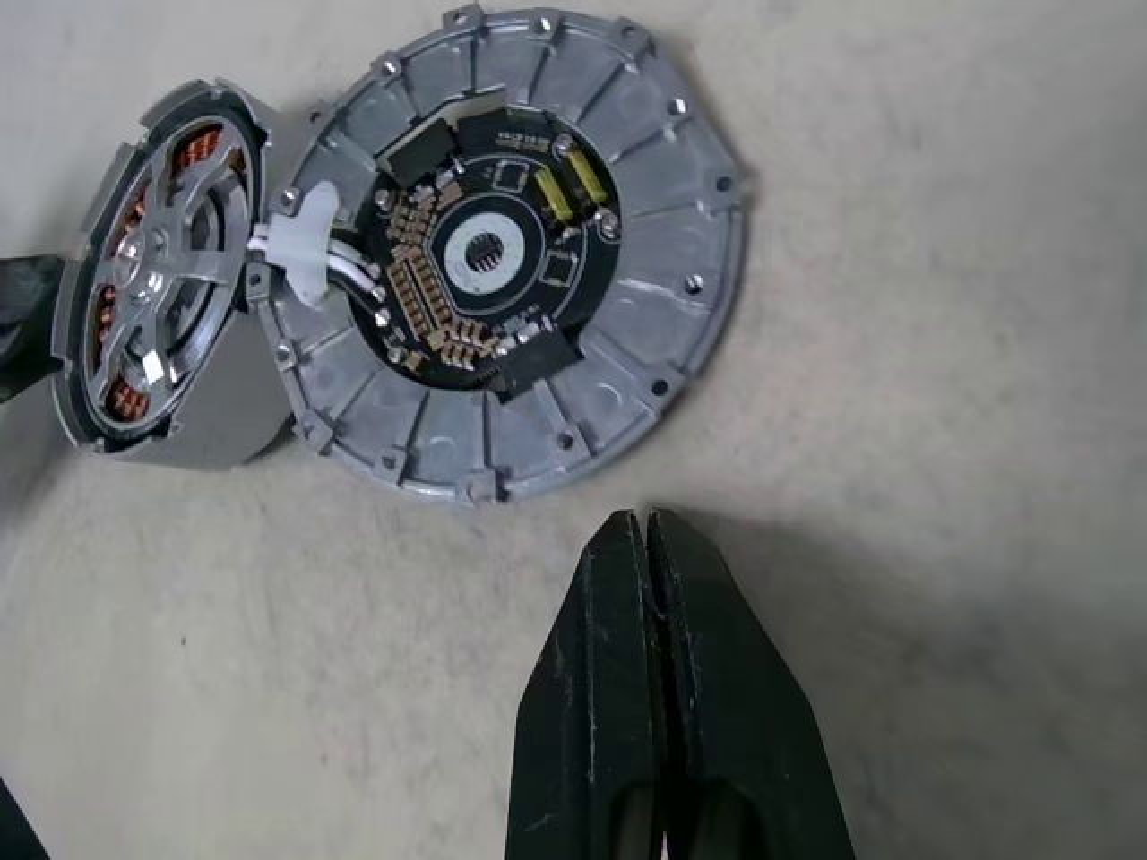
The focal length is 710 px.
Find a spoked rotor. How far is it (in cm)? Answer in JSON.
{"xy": [158, 280], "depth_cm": 15.8}
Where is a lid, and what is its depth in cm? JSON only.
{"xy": [511, 249], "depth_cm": 12.3}
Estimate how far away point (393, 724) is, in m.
0.129
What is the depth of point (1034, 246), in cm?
9.2
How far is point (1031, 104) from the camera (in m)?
0.095
